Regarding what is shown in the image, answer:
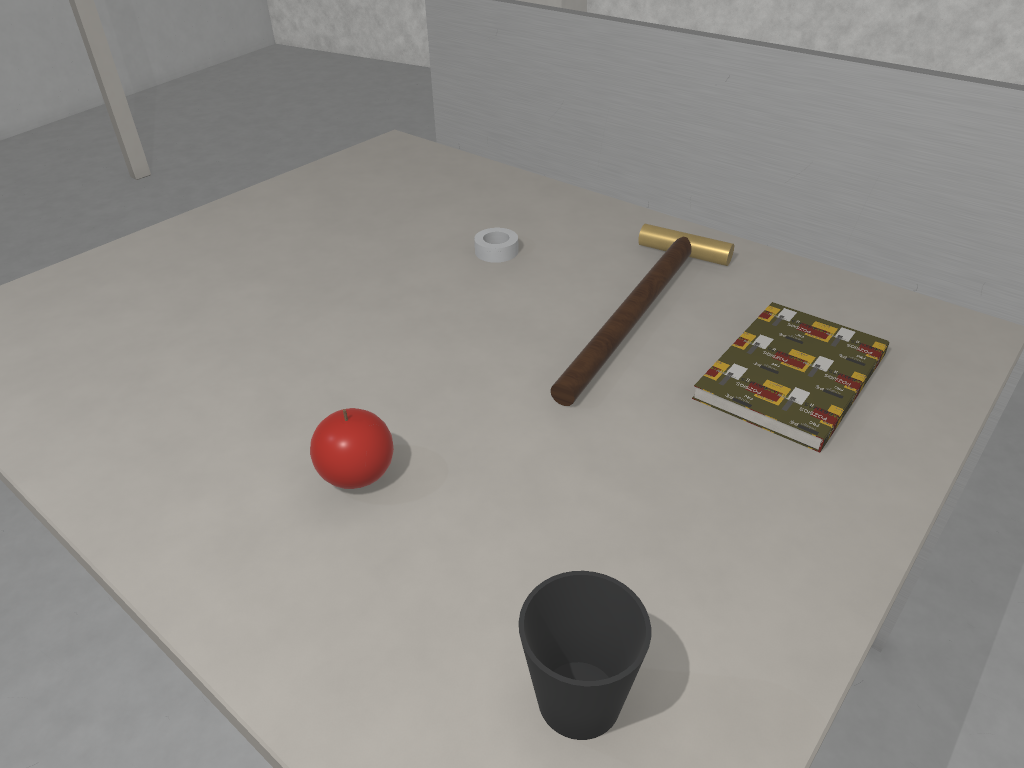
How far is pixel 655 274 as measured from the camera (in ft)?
2.73

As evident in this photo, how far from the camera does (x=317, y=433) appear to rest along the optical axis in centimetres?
59.7

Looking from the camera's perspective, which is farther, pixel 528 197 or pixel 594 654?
pixel 528 197

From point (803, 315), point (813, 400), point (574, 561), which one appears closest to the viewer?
point (574, 561)

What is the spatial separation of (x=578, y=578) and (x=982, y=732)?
108.7 centimetres

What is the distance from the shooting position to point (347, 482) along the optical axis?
0.59m

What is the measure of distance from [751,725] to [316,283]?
64.7 centimetres

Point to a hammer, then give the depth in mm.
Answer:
(637, 303), 789 mm

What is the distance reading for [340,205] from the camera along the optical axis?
1041 millimetres

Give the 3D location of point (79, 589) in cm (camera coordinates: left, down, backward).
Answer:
(81.0, 38.5, -141.8)

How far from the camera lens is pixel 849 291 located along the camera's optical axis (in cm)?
84.4

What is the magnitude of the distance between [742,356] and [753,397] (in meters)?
0.06

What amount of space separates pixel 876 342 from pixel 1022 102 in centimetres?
30.5

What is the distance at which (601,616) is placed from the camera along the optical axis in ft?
1.53

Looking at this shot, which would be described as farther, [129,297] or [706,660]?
[129,297]

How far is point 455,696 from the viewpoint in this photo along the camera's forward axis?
47.9cm

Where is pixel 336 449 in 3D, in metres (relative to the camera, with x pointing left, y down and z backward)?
(0.135, 0.050, -0.583)

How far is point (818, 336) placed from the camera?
0.75m
